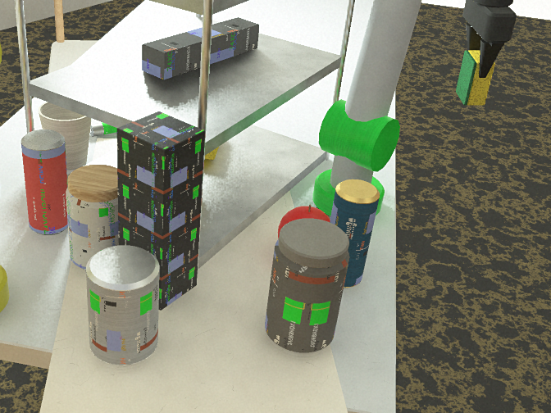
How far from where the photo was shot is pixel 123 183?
30.18 inches

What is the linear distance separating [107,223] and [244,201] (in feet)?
0.795

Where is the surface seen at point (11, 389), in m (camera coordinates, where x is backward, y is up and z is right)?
(-1.710, -0.453, -0.653)

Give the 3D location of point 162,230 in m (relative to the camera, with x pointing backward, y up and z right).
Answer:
(-0.759, -0.026, -0.123)

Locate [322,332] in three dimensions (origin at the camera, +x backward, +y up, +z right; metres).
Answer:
(-0.770, -0.138, 0.052)

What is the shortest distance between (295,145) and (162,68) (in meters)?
0.320

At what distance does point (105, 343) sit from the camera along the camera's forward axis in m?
0.721

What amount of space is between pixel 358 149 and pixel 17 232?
1.553ft

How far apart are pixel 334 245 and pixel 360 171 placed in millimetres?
294

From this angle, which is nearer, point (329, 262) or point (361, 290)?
point (329, 262)

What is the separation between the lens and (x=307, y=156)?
115.0cm

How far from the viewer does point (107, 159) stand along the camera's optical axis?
1075mm

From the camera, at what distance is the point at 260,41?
1.111 meters

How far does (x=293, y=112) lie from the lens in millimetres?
1334

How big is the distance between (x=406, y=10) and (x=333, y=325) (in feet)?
1.389

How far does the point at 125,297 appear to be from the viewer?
686 millimetres

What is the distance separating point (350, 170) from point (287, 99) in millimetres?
139

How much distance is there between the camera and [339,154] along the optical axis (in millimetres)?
1003

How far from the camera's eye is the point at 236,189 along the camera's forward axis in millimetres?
1038
